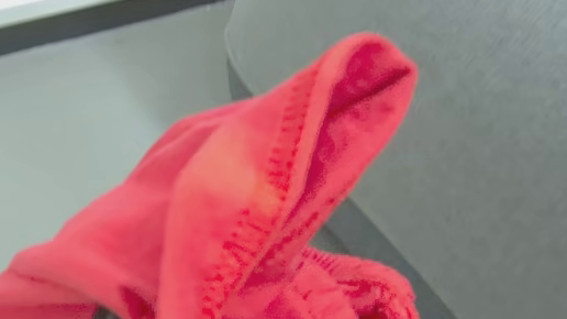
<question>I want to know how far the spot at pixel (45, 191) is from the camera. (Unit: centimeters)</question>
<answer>51.4 cm</answer>
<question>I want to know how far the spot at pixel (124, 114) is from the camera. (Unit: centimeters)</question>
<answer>62.6 cm</answer>
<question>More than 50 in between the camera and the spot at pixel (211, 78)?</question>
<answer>no</answer>
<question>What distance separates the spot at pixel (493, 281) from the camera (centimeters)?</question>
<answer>43.3 cm</answer>
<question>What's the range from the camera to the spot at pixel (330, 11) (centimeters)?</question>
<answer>47.2 cm</answer>
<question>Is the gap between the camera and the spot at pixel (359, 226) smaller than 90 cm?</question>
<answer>yes</answer>
